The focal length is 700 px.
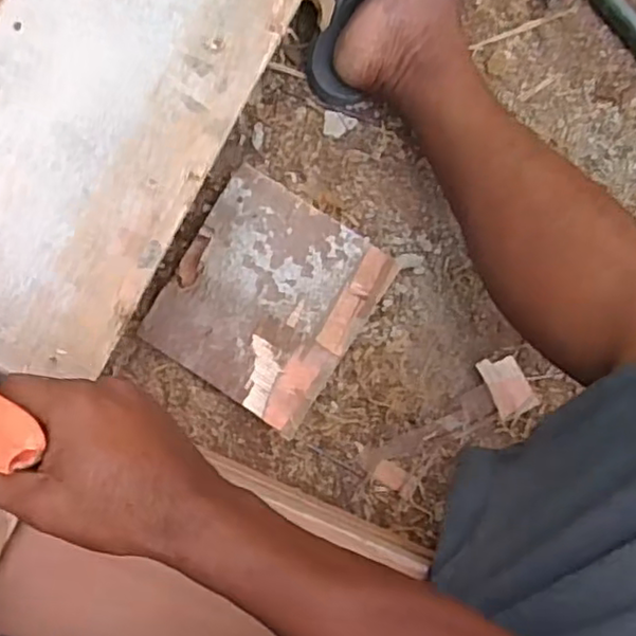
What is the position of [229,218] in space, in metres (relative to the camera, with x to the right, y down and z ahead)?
(-0.085, -0.094, 0.661)

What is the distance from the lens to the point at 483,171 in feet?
1.956

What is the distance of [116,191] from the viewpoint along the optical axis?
49.8cm

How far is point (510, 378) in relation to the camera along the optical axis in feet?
2.327

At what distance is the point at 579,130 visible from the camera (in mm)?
736

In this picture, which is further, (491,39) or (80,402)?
(491,39)

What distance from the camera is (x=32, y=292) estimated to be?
0.489m

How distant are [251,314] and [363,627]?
0.394m

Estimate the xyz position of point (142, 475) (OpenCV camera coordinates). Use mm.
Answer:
(-83, 74, 320)

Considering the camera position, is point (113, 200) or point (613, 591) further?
point (113, 200)

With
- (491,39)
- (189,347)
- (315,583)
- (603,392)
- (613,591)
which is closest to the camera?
(315,583)

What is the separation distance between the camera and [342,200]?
2.311 feet

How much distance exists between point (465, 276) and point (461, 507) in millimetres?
256

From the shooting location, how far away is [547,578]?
1.439 feet

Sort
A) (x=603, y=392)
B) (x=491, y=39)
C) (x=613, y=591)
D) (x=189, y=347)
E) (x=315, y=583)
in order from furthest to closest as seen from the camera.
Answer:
(x=491, y=39) → (x=189, y=347) → (x=603, y=392) → (x=613, y=591) → (x=315, y=583)

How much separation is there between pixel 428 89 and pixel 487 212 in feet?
0.420

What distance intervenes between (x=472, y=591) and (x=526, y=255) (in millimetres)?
257

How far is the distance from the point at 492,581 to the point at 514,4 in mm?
575

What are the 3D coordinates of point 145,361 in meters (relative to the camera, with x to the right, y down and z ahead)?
(-0.168, 0.043, 0.668)

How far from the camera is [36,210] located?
1.610 ft

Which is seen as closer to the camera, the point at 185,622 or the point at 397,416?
the point at 185,622

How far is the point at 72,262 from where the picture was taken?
493 millimetres

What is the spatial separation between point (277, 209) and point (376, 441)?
0.812 ft
